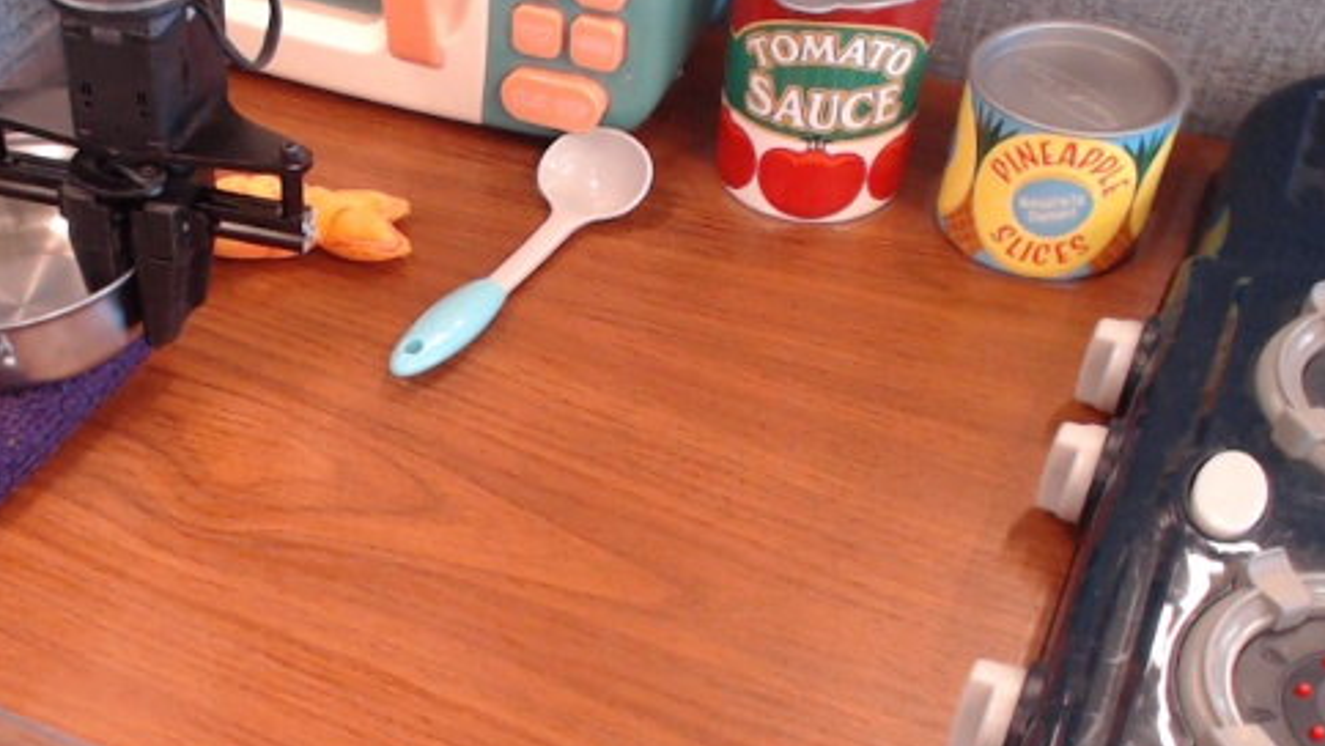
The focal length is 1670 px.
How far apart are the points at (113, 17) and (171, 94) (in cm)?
2.6
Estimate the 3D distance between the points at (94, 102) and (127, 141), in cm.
1.3
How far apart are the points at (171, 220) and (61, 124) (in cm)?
4.1
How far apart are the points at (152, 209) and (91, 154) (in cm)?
2.7
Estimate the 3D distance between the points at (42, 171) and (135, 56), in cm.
5.8
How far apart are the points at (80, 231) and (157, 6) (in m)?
0.08
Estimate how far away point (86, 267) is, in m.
0.48
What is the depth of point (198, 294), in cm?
50.7
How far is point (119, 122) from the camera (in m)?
0.45
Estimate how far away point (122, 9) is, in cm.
42.6
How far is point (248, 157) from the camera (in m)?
0.45
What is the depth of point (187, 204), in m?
0.46
